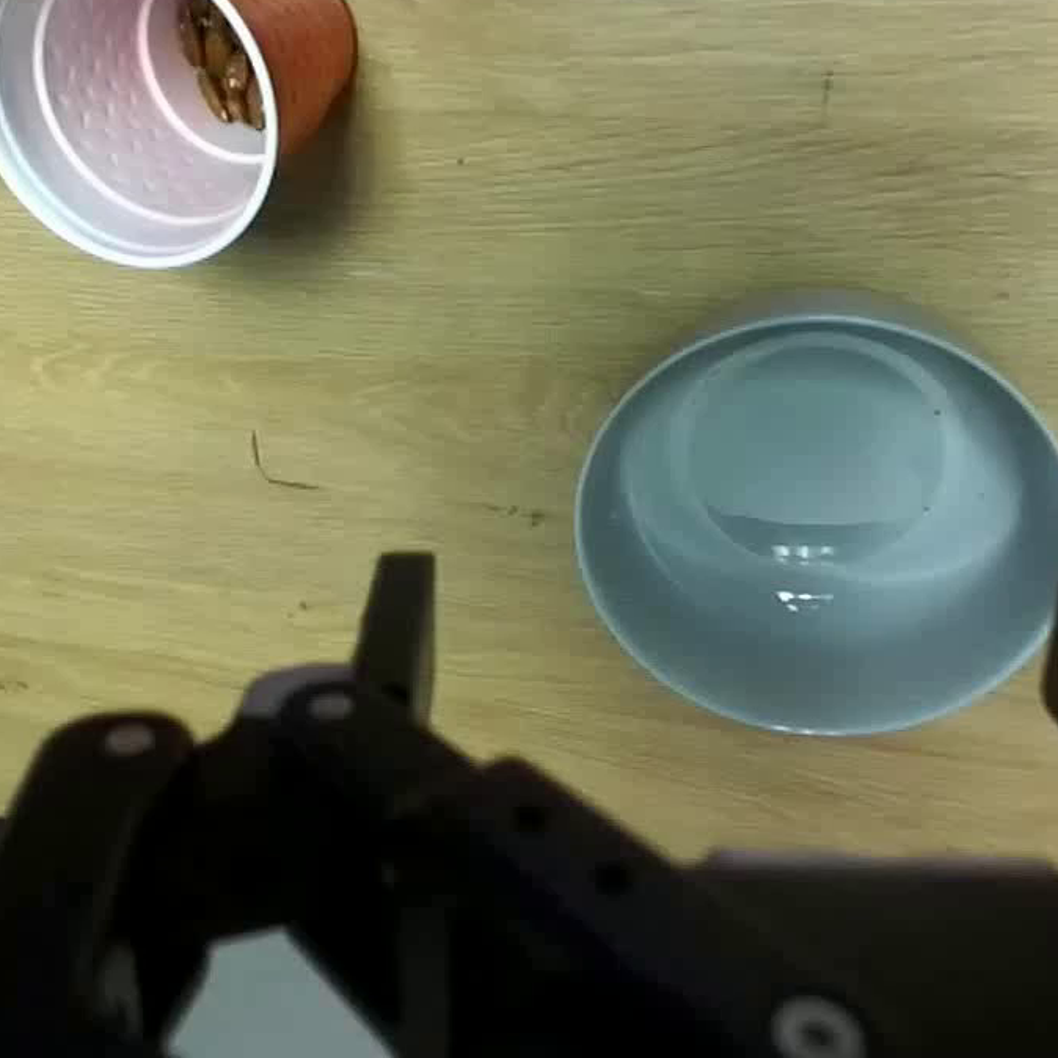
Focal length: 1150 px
### If we cropped this photo down to only its left half, would the grey bowl at 826,514 still be in it? Return JSON.
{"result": "no"}

### Bucketing x into two bins where bin 0 is the right half, which does the cup fall in, column 0 or column 1? Return JSON.
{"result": "column 1"}

### Is there more horizontal room between the cup and the right edge of the photo than between it and the left edge? Return JSON.
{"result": "yes"}

